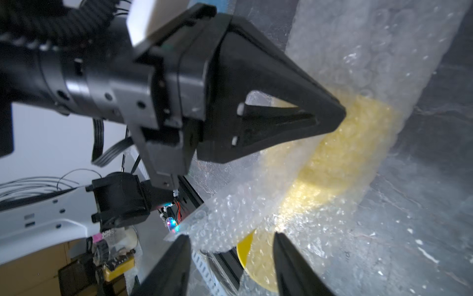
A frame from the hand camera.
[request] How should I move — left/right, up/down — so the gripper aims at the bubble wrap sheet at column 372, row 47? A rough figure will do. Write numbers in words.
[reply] Right by three inches and up by four inches
